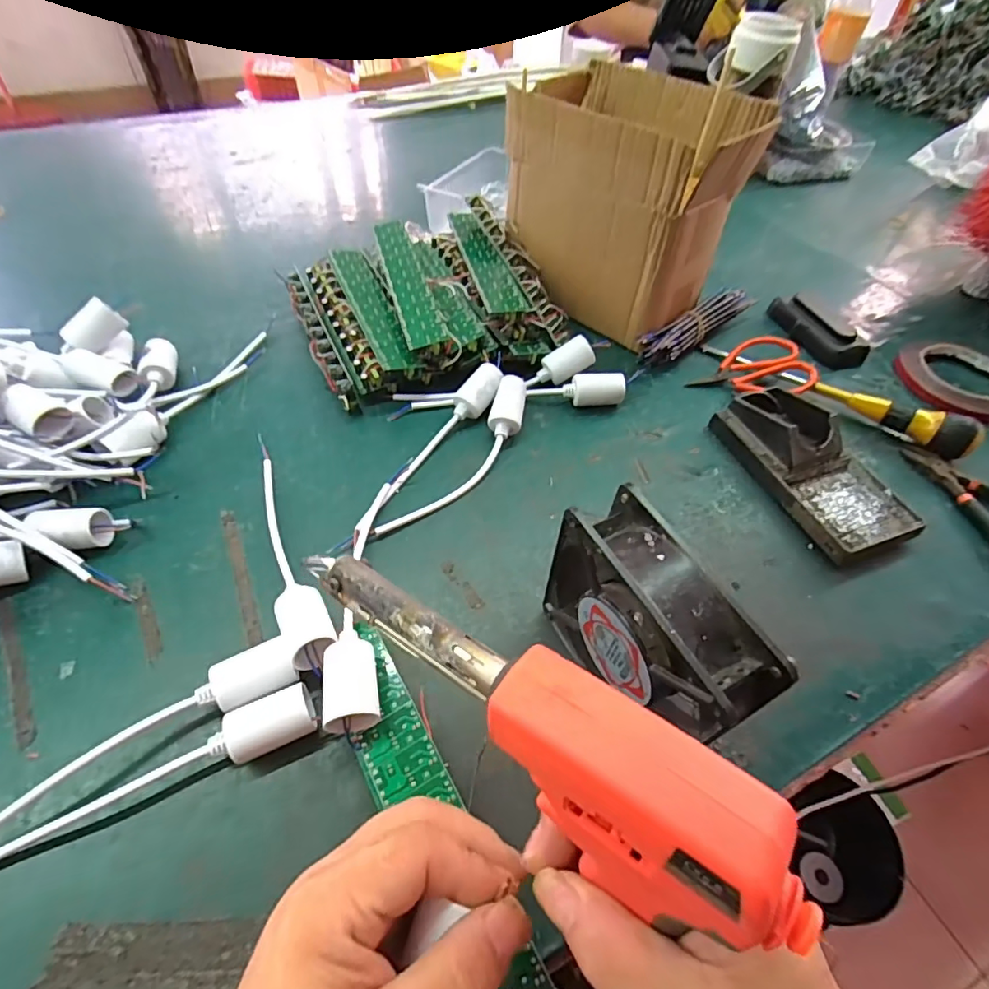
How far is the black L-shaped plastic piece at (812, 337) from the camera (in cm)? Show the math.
Edge pixels: (772, 300), (862, 364)
Physical size ~ 11.5 cm
Apparent size = sqrt((862 - 772)**2 + (364 - 300)**2) = 110 px
Focal length ~ 530 px
Depth = focal length * physical size / apparent size = 530 * 11.5 / 110 = 55.4 cm
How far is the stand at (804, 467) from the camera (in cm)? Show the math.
Edge pixels: (744, 395), (884, 552)
Physical size ~ 16.9 cm
Apparent size = sqrt((884 - 744)**2 + (552 - 395)**2) = 210 px
Depth = focal length * physical size / apparent size = 530 * 16.9 / 210 = 42.7 cm
